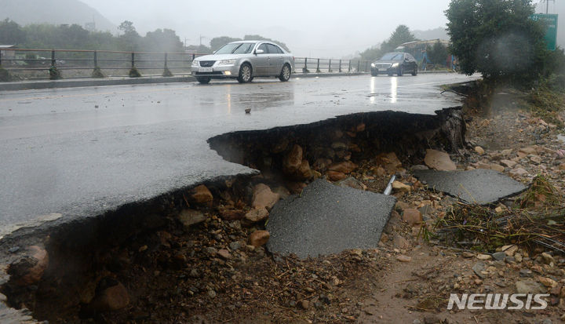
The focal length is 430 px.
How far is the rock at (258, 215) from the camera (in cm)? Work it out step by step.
Edges: (244, 217), (268, 211)
True span: about 20.5 cm
Span in pixels = sqrt((268 - 244)^2 + (217 - 211)^2) = 25 px
Distance from the camera = focal length * true span / span in pixels = 430 * 20.5 / 25 = 352.6 cm
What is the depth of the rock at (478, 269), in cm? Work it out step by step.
Edges: (480, 261), (480, 278)
True span: about 11.7 cm
Span in pixels = 278 - 261 = 17 px
Distance from the camera = focal length * true span / span in pixels = 430 * 11.7 / 17 = 295.9 cm
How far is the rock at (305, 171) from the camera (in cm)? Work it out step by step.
Edges: (305, 159), (305, 180)
True span: about 22.3 cm
Span in pixels = 180 - 159 = 21 px
Distance from the camera = focal length * true span / span in pixels = 430 * 22.3 / 21 = 456.6 cm
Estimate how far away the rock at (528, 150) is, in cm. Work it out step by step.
Edges: (519, 151), (535, 149)
True span: about 29.2 cm
Span in pixels = sqrt((535 - 519)^2 + (151 - 149)^2) = 16 px
Distance from the camera = focal length * true span / span in pixels = 430 * 29.2 / 16 = 784.8 cm
